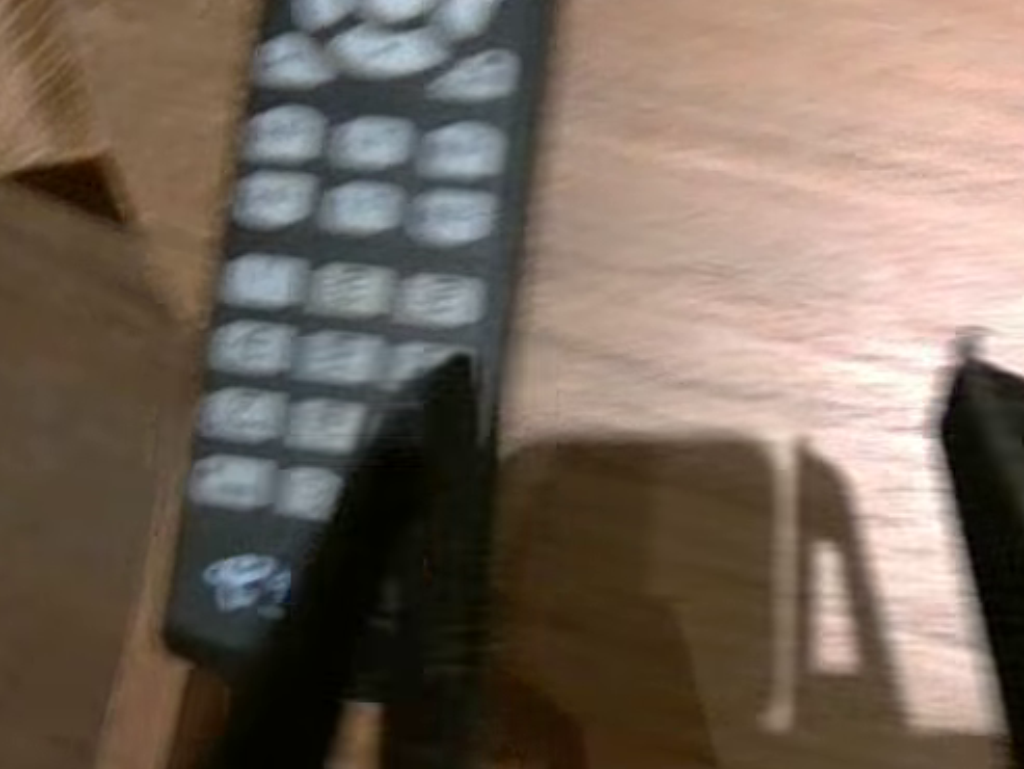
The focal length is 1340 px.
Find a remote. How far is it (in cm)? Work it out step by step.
Location: (366, 281)
Opposite edges: (240, 147), (526, 190)
Size in pixels = √((526 - 240)² + (190 - 147)²) = 289 px
Real size ≈ 4.8 cm
Distance from the camera = focal length × real size / size in pixels = 1340 × 4.8 / 289 = 22.3 cm
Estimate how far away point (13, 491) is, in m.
0.831
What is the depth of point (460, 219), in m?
0.212
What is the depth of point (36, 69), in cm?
24.5
